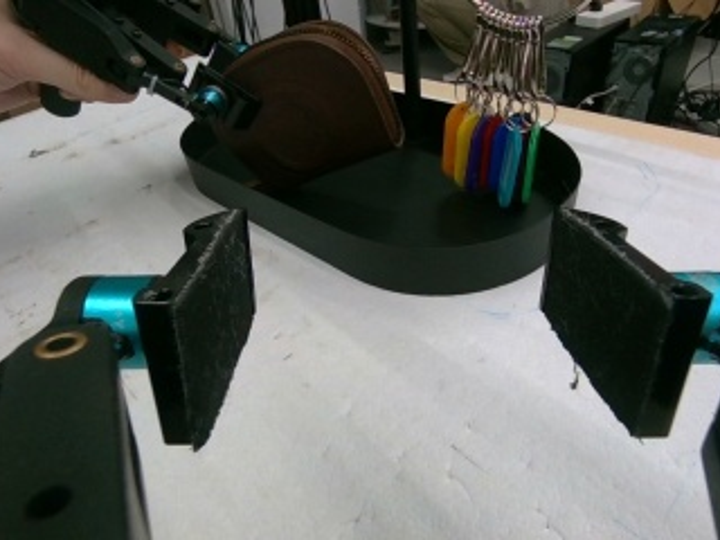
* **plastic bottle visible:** no
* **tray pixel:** (446, 255)
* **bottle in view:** no
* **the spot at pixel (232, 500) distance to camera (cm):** 17.2
